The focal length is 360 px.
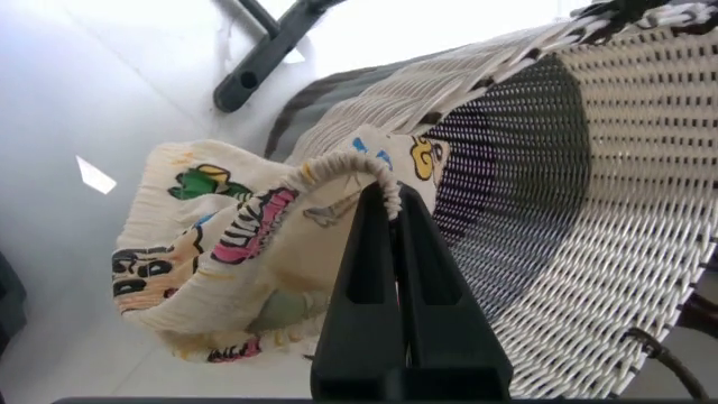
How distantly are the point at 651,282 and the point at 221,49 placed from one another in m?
0.616

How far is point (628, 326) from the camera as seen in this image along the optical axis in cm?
37.8

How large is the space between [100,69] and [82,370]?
426 millimetres

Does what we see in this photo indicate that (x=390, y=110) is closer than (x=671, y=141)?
Yes

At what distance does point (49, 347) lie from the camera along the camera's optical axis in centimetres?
49.5

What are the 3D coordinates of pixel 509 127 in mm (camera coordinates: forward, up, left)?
(548, 113, -231)

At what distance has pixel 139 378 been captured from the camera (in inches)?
22.24

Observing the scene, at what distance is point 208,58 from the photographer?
0.500 metres

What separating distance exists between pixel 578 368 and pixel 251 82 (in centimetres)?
51.9

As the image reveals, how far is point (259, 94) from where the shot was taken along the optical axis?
54.6 cm

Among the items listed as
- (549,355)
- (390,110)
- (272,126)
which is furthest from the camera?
(272,126)

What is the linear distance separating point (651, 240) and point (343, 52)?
0.506m

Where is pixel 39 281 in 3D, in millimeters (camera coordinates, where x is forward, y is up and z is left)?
(472, -104, 418)

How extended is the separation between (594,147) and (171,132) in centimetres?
57.8

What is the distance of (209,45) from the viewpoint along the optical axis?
496 millimetres

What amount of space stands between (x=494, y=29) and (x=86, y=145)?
2.379ft

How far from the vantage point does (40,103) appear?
0.426 m

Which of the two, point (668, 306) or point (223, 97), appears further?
point (223, 97)

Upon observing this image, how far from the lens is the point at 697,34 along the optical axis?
0.284 meters

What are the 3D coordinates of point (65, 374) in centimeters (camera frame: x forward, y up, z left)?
(51.2, -24.6, 41.7)

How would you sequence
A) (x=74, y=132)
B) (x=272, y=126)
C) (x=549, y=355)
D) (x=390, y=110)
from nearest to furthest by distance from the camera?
(x=390, y=110) → (x=549, y=355) → (x=74, y=132) → (x=272, y=126)

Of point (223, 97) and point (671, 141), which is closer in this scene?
point (671, 141)

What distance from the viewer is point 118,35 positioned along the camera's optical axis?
0.444 m
